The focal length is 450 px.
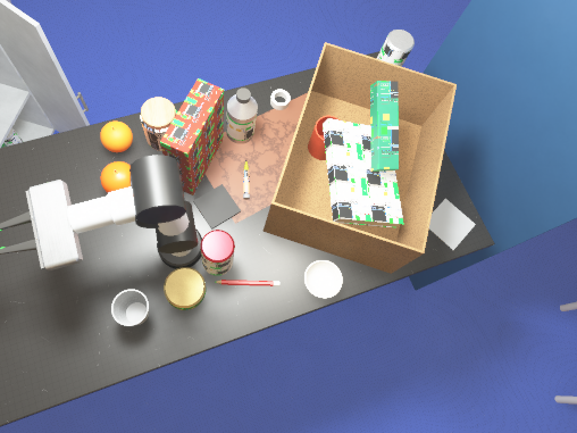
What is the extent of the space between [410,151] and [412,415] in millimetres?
1145

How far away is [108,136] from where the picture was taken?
966mm

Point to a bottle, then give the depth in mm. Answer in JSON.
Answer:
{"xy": [241, 116], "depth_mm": 971}

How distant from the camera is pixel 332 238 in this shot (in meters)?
0.924

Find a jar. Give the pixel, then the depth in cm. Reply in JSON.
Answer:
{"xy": [157, 119], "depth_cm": 94.0}

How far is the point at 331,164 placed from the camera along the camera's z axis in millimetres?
953

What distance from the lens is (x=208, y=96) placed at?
2.863 ft

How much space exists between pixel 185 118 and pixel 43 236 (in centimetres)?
32.9

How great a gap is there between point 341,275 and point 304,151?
31.2cm

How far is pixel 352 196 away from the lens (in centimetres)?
93.7

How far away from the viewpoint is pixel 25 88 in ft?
5.459

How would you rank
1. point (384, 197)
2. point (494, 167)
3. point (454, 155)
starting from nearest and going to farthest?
1. point (384, 197)
2. point (494, 167)
3. point (454, 155)

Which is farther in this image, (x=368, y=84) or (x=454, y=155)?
(x=454, y=155)

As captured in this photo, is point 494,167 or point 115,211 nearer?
point 115,211

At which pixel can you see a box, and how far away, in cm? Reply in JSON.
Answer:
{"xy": [384, 125], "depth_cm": 94.7}

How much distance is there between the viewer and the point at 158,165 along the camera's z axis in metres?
0.640

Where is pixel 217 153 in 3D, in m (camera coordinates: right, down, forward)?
(-0.167, -0.147, 1.057)

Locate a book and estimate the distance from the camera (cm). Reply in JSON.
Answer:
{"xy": [358, 180], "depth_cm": 95.7}

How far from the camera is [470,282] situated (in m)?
2.002

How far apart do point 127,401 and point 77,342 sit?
897 millimetres

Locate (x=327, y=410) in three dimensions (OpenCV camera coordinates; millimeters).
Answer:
(149, 743, 1733)
